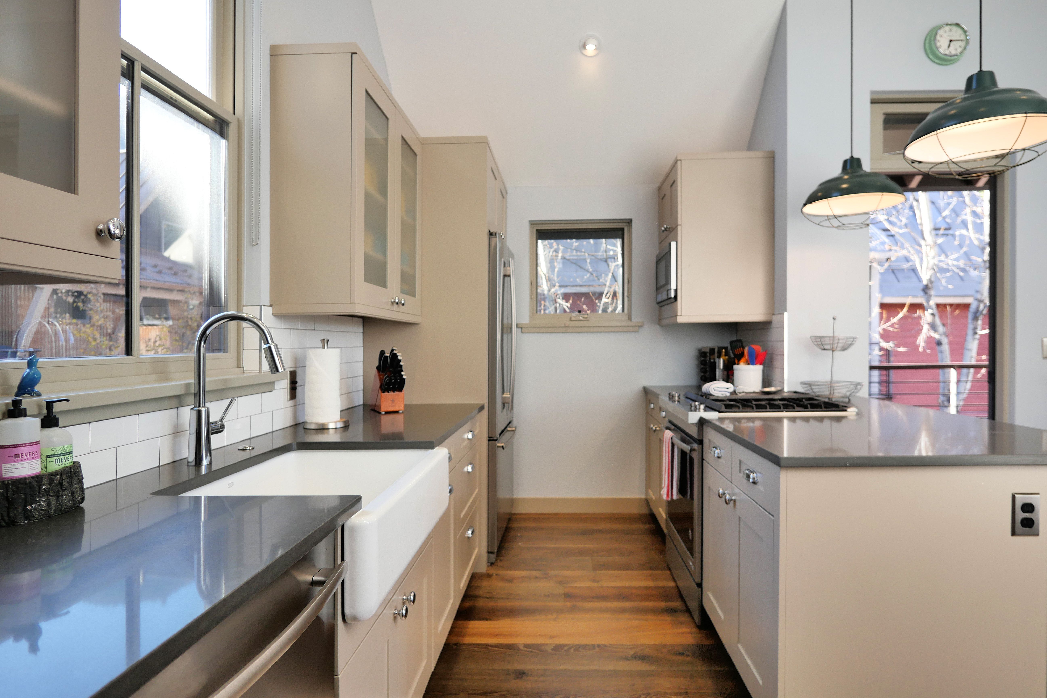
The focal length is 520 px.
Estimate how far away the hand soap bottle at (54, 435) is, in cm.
103.4
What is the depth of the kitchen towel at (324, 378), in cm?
208.7
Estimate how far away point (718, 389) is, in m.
3.205
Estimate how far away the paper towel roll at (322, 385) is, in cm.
208.7
